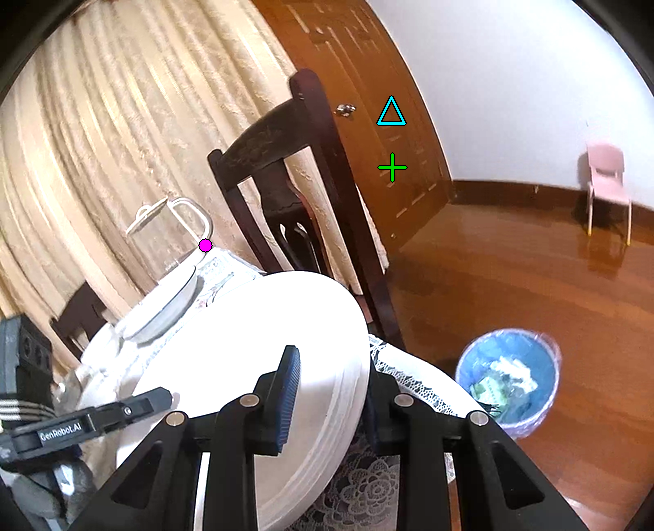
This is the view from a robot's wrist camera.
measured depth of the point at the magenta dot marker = 569 mm
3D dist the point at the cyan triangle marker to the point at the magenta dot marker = 1460 mm
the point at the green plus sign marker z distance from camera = 1413 mm
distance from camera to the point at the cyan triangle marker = 1300 mm
